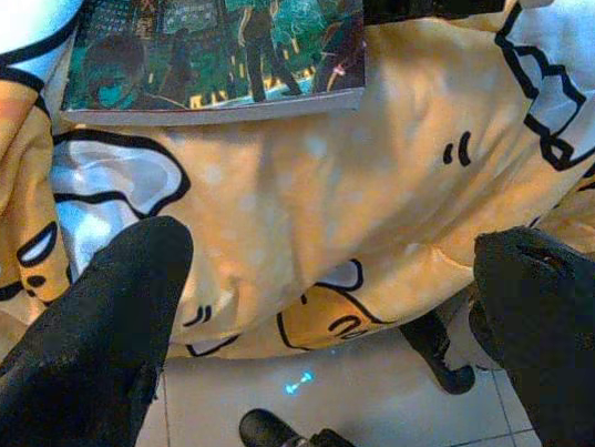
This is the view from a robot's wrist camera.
### distance camera point [386, 117]
(Unit: centimetres) Round it. Digits only.
24

### Point [285, 213] is how far from the camera (centimetres)? Round it. Digits only.
26

### How far does the camera sit from point [267, 342] (centimetres)? Round it. Digits only.
49

### What's the z-distance of point [272, 232] from the camera (centimetres)? Round it. Digits only.
27

